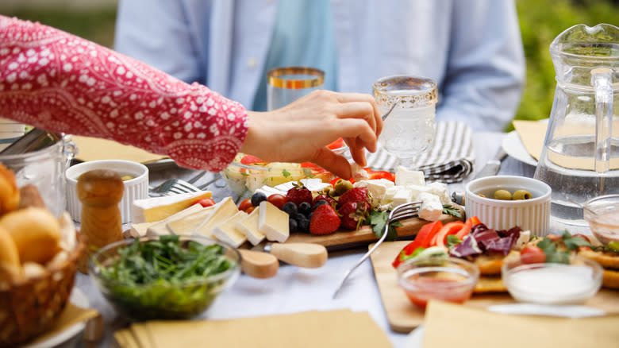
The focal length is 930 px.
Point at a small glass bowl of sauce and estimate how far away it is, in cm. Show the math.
Location: (552, 280)
Edge pixels: (503, 280), (601, 280)
Size in pixels = 601 - 503 = 98 px
Physical size ≈ 8.8 cm
Depth = focal length × physical size / size in pixels = 930 × 8.8 / 98 = 83.5 cm
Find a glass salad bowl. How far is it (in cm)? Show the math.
Location: (163, 275)
Edge pixels: (94, 280), (240, 270)
Size in pixels = √((240 - 94)² + (280 - 270)²) = 146 px
Physical size ≈ 13.0 cm
Depth = focal length × physical size / size in pixels = 930 × 13.0 / 146 = 82.8 cm
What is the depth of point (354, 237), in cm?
96.7
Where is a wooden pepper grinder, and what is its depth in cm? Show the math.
Location: (99, 210)
Edge pixels: (86, 272), (103, 169)
Size in pixels = √((103 - 86)² + (272 - 169)²) = 104 px
Physical size ≈ 10.4 cm
Depth = focal length × physical size / size in pixels = 930 × 10.4 / 104 = 93.0 cm
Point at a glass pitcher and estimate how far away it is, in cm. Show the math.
Location: (582, 124)
Edge pixels: (571, 232), (592, 27)
Size in pixels = √((592 - 571)² + (232 - 27)²) = 206 px
Physical size ≈ 22.6 cm
Depth = focal length × physical size / size in pixels = 930 × 22.6 / 206 = 102.0 cm
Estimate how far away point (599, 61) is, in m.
0.983
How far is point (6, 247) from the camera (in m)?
0.741
